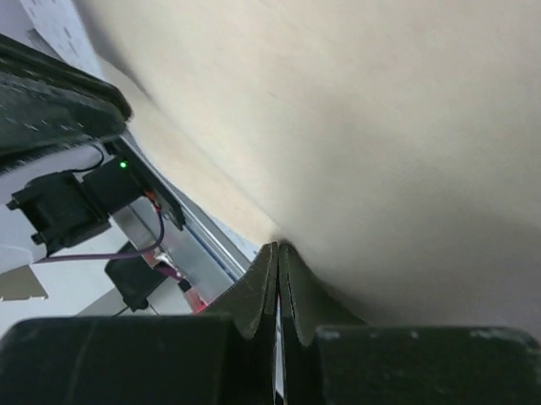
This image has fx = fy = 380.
- Is it more than 8 cm from the camera to the spot at pixel (52, 99)? Answer in JSON.
- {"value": true}
- If I'm looking through this camera, how far away is the spot at pixel (7, 381)? Measure in centimetres. Answer in JSON.
- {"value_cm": 3.1}
- How much distance separates the camera from the spot at pixel (319, 45)? Measure in centimetres. Answer in JSON.
- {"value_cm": 6.6}
